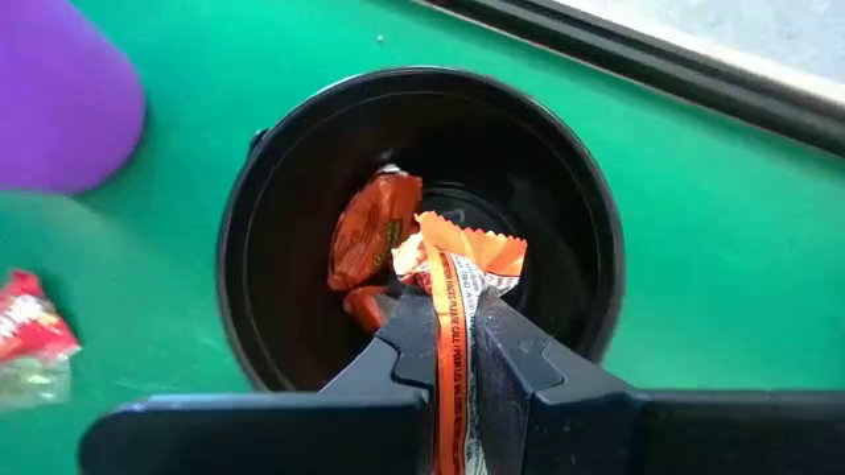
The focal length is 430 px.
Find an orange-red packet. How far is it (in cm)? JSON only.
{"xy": [376, 218], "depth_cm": 20.7}
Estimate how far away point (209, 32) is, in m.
0.323
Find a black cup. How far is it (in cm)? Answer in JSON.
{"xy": [439, 120], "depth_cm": 19.0}
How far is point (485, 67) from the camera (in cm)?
28.7
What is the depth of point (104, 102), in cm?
26.0
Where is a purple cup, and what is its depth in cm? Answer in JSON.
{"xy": [71, 93], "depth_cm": 23.5}
